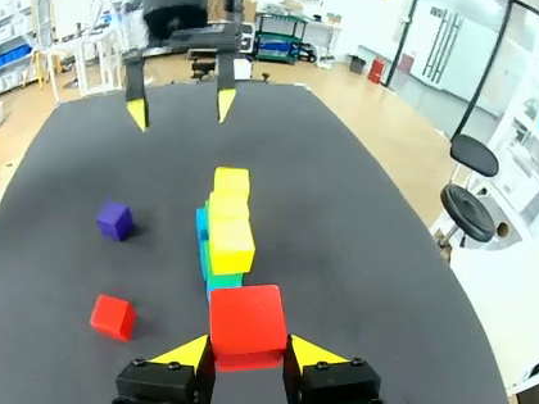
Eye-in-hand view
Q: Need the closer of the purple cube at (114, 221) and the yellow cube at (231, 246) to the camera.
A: That's the yellow cube.
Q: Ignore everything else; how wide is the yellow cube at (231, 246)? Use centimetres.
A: Just about 3.2 centimeters.
